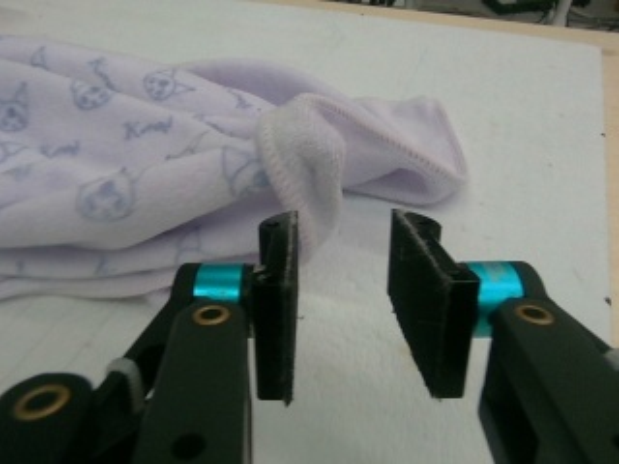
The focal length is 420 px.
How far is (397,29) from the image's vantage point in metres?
0.35

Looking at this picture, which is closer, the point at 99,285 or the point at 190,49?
the point at 99,285

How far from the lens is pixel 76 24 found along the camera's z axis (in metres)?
0.41

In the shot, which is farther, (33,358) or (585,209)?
(585,209)

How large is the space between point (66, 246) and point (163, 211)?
0.172 ft

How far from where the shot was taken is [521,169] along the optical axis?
239mm

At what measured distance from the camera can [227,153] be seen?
0.542ft

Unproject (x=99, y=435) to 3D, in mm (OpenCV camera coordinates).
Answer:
(-28, 27, 55)

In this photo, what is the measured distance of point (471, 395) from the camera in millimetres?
157

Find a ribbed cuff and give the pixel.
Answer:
(308,157)

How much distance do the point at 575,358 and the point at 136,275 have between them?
16.6 cm

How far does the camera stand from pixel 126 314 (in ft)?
0.60

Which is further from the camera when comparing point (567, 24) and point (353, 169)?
point (567, 24)

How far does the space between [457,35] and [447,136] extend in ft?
0.48

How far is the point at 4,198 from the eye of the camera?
167 mm

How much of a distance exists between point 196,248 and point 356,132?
9.0cm

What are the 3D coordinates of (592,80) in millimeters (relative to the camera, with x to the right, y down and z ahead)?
(201, -108, 300)

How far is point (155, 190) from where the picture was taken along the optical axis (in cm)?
16.1
